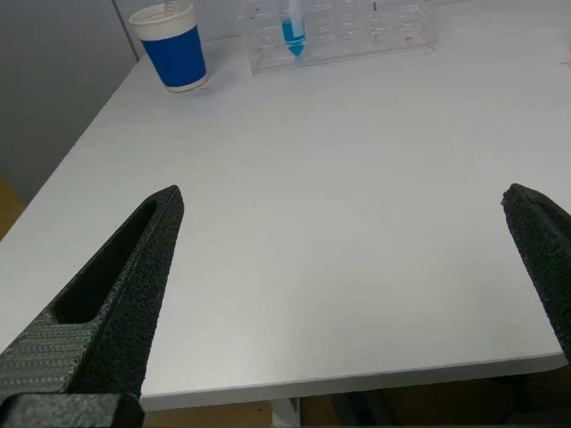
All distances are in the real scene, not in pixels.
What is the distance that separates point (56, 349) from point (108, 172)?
37.5 centimetres

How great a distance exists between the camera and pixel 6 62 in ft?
2.547

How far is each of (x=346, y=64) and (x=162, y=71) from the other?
0.233 metres

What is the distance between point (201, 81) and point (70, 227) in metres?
0.268

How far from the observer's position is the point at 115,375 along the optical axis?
3.21 inches

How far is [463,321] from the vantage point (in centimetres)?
22.4

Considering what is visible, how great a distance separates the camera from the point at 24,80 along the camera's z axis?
80.2 cm

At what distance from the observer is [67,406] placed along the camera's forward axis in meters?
0.063

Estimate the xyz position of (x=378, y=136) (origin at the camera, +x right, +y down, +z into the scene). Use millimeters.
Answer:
(88, -73, 376)

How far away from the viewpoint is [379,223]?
0.294 m

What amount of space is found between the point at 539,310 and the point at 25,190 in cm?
111.4

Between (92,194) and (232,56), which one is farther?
(232,56)

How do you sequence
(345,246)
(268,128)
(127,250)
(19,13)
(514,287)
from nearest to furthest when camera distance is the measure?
(127,250), (514,287), (345,246), (268,128), (19,13)

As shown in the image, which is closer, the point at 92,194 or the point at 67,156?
the point at 92,194

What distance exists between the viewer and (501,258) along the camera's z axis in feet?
0.819

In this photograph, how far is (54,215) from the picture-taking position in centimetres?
37.9

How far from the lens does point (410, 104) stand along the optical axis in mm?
409

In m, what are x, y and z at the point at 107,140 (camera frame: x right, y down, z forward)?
(-0.198, -0.083, 0.468)

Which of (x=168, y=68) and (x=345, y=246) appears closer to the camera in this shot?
(x=345, y=246)

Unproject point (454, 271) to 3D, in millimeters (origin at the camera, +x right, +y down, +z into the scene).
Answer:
(107, 36, 250)

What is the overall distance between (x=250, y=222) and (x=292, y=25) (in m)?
0.307

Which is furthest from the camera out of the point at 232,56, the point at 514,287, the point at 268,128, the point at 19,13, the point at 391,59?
the point at 19,13

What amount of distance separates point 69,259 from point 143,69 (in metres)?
0.395
